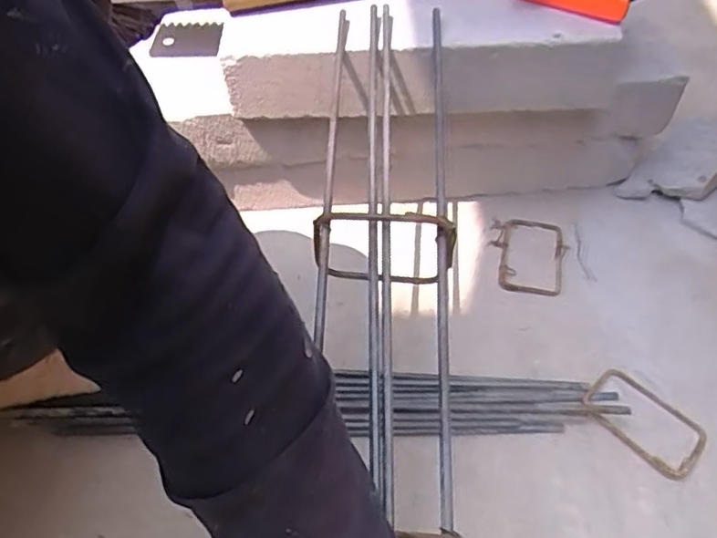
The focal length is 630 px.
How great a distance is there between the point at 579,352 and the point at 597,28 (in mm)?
297

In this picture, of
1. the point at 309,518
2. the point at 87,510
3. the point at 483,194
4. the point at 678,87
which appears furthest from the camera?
the point at 483,194

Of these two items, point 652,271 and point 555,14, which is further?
point 652,271

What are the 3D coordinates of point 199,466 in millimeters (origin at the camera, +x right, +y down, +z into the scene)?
(-66, 82, 261)

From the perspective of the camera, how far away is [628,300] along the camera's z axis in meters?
0.638

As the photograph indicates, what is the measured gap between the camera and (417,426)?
562mm

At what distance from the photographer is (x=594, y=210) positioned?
717 mm

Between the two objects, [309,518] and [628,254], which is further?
[628,254]

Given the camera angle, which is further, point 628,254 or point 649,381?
point 628,254

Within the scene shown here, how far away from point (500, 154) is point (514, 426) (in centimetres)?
30.3

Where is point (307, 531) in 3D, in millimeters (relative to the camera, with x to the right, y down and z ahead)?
(-20, 105, 252)

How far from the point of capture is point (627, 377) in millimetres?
584

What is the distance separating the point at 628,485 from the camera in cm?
53.0

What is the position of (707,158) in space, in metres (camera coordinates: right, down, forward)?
(0.390, -0.124, 0.702)

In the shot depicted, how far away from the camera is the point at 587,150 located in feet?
2.297

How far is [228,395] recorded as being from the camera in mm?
253

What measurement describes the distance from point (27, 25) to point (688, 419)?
57.5cm

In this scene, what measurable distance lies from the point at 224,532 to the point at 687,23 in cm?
95.5

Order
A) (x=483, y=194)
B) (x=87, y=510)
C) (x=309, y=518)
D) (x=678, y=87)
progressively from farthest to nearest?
(x=483, y=194)
(x=678, y=87)
(x=87, y=510)
(x=309, y=518)

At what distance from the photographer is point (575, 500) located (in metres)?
0.523

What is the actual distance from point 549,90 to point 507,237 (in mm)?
170

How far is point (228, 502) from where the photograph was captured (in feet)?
0.841

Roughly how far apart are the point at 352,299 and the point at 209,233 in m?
0.365
